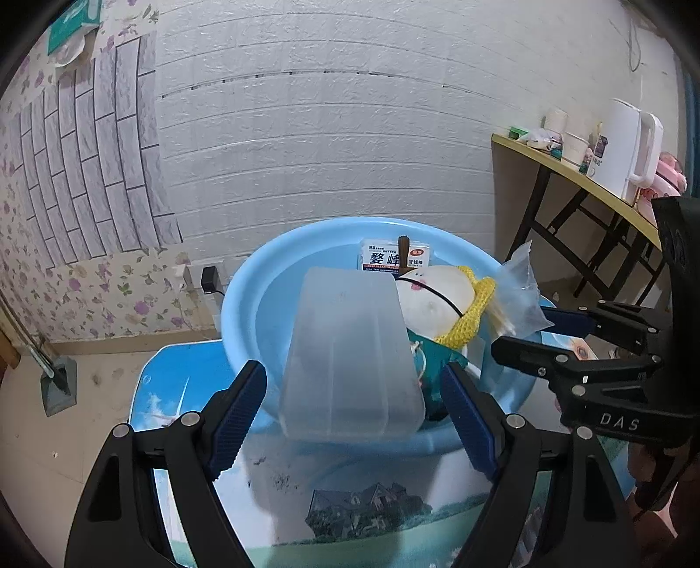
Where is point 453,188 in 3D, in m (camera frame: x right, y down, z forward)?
(0.301, -0.310, 0.715)

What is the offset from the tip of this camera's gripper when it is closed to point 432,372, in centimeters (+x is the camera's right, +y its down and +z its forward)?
(4.8, 1.3, 2.0)

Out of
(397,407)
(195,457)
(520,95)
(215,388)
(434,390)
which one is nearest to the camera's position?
(195,457)

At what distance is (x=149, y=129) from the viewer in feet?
1.316

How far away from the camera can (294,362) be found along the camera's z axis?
0.400 ft

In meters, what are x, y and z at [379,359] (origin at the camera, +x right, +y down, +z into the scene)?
(0.013, 0.033, 0.128)

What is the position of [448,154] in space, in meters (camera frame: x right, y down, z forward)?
(0.268, -0.383, 0.637)

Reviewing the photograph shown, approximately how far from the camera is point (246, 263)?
0.728 ft

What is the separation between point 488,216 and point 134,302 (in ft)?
4.102

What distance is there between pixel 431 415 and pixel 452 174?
2.364ft

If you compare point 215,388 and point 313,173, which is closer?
point 215,388

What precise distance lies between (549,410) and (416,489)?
0.172 m

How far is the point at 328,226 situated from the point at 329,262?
0.130ft

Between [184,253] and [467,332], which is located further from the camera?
[184,253]

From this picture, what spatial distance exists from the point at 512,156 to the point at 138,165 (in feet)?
3.494

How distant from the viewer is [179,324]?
807mm

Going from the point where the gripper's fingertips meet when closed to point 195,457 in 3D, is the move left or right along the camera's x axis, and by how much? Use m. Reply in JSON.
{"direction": "left", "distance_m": 0.041}

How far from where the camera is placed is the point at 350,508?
0.154 meters

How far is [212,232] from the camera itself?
2.078 ft

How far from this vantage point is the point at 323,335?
0.137 meters

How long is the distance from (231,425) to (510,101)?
0.916m

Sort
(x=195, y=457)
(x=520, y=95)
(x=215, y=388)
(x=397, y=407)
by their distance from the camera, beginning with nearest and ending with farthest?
(x=195, y=457) → (x=397, y=407) → (x=215, y=388) → (x=520, y=95)

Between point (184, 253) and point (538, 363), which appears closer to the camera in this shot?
point (538, 363)

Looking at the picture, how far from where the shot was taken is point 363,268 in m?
0.283

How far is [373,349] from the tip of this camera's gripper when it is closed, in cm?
1.3

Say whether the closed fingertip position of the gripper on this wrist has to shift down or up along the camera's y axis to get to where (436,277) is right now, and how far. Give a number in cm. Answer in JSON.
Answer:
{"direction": "up", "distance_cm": 4.6}

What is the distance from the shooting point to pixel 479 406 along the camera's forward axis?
7.8 cm
